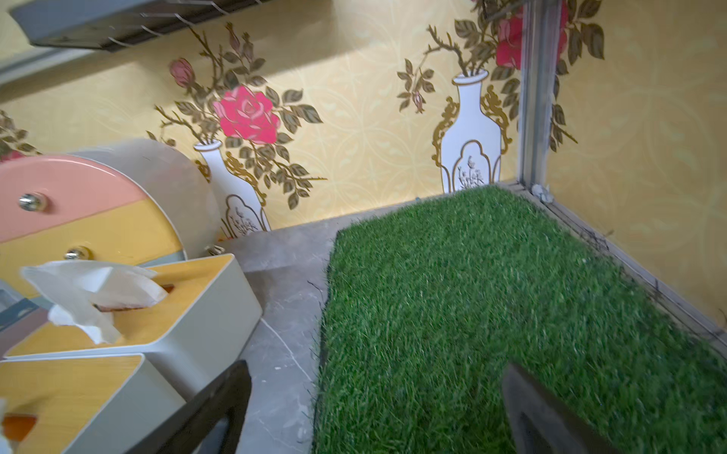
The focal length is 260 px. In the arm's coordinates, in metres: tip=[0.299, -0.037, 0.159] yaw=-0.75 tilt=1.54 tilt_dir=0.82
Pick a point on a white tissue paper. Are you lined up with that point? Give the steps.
White tissue paper: at (81, 286)
Where the gripper would land if lowered vertically: below the picture
Offset right in the picture ≈ -0.270 m
Offset up in the picture ≈ 0.119 m
Picture right, in the arm's axes = (cos(yaw), sin(yaw)) = (cos(-0.75), sin(-0.75)) = (0.732, -0.682)
Picture up, in the arm's axes = (-sin(yaw), cos(yaw)) = (0.682, 0.732)
Move = offset right · picture right + offset up · picture up = -0.270 · (0.732, -0.682) + 0.119 · (0.682, 0.732) = (-0.116, 0.271) m
Target = tip + move = (0.299, -0.037) + (-0.116, 0.271) = (0.183, 0.234) m
Distance to move = √((-0.116)² + 0.271²) = 0.295 m
Lined up (within 0.02 m)? 0.295 ≥ 0.02, so no
